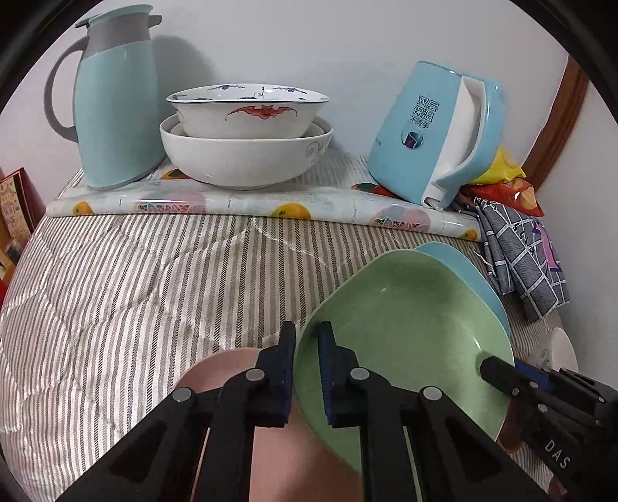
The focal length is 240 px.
> At what distance from the camera does the spot at 269,104 appear, in inches? Answer in a sentence.
The camera sees the spot at 269,104 at a depth of 6.1 inches.
> Depth-wise, the spot at 357,335 or the spot at 347,66: which comes first? Answer in a sentence.
For the spot at 357,335 versus the spot at 347,66, closer to the camera is the spot at 357,335.
> Which sits in front relative to the camera, the spot at 274,448 or the spot at 247,303? Answer in a sentence.
When the spot at 274,448 and the spot at 247,303 are compared by distance to the camera, the closer is the spot at 274,448.
> Depth reading at the spot at 477,415, in inches? Answer in a sentence.
Seen from the camera, the spot at 477,415 lies at a depth of 4.2 inches.
> Has the spot at 439,370 got more than 2 inches of space between it and the camera? (Y/N)
Y
> Any idea how far the spot at 477,415 is from the spot at 357,335, in inches? Answer in a sentence.
The distance separating the spot at 477,415 and the spot at 357,335 is roughly 4.3 inches.
